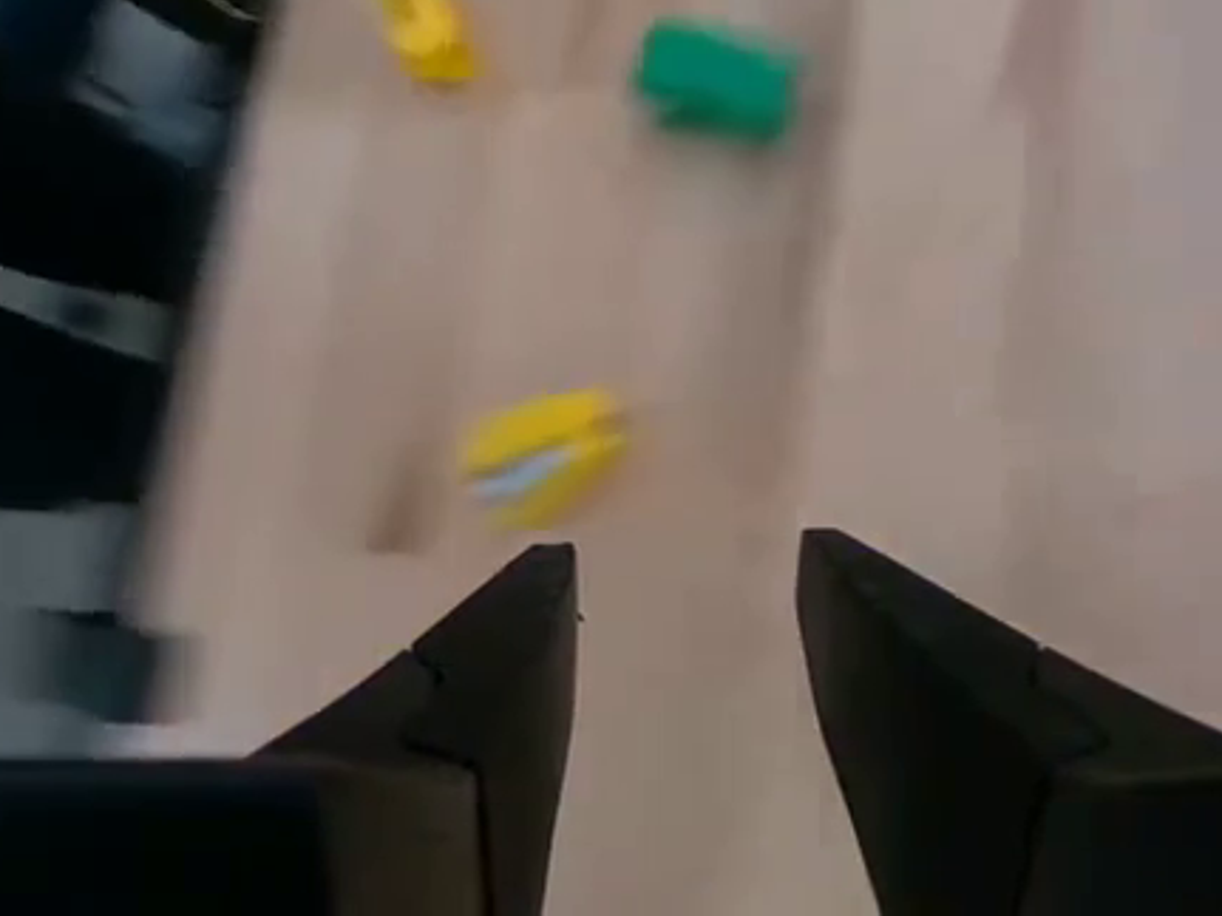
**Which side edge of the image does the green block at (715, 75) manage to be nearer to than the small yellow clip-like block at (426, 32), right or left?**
Right

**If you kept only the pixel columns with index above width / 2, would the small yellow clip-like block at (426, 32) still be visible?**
No

